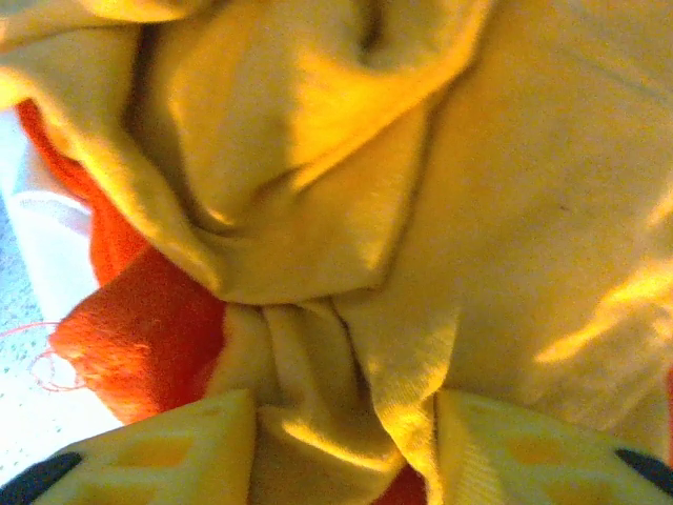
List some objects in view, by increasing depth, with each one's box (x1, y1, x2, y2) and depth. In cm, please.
1. red cloth: [17, 101, 224, 423]; 9.0 cm
2. yellow cloth: [0, 0, 673, 505]; 9.6 cm

